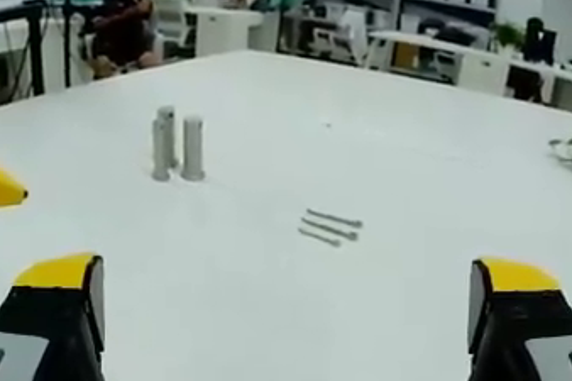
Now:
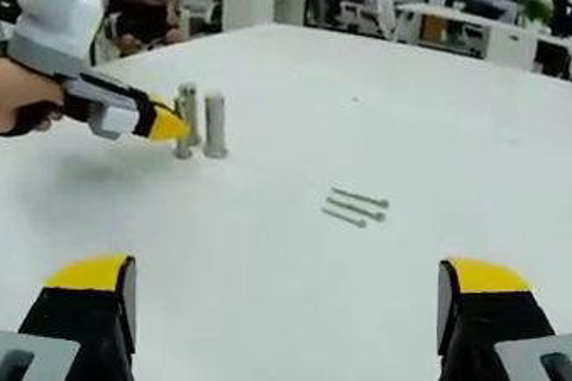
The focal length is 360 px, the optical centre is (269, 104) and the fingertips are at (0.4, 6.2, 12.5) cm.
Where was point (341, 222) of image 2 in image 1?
[316, 242]
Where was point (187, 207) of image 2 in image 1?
[163, 225]
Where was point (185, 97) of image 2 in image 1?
[164, 120]
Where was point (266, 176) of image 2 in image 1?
[242, 198]
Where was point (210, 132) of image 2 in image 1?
[188, 155]
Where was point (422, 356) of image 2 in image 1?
[405, 366]
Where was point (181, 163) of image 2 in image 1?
[159, 184]
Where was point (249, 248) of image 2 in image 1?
[227, 264]
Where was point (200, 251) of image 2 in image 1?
[178, 267]
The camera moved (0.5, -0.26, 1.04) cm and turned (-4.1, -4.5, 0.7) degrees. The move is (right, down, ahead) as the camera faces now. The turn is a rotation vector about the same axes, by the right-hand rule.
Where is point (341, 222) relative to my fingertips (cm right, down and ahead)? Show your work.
Same point in image 1: (316, 242)
Lens distortion: small
Without the rotation = (316, 242) rotated by (4.1, 4.5, -0.7) degrees = (345, 214)
Shift in y = 214 − 222 = -8 px, too small to triangulate
Depth by eye ≈ 27.2 cm
Right of the camera ≈ 5.7 cm
Down from the camera ≈ 9.5 cm
From the fingertips = (right, down, depth) − fingertips = (5.7, 9.5, 27.2) − (0.4, 6.2, 12.5) = (5.3, 3.3, 14.7) cm
Between the fingers? no
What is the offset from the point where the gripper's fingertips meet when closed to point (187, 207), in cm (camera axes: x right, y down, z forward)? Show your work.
Same point in image 1: (163, 225)
Lens distortion: too large to triangulate
Depth by eye ≈ 28.1 cm
Right of the camera ≈ -6.8 cm
Down from the camera ≈ 8.5 cm
From the fingertips = (right, down, depth) − fingertips = (-6.8, 8.5, 28.1) − (0.4, 6.2, 12.5) = (-7.2, 2.3, 15.6) cm
Between the fingers? no
